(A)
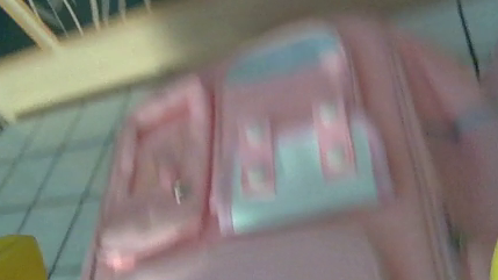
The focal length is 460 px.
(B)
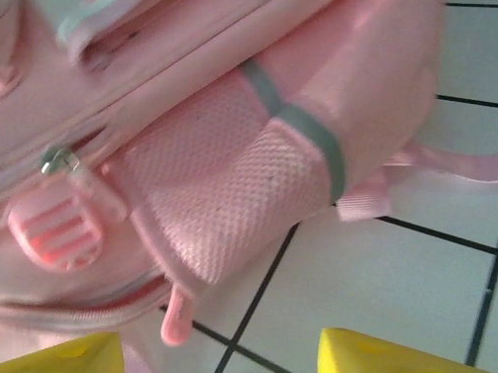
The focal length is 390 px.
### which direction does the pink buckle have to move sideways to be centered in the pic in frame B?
right

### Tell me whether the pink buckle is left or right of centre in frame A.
right

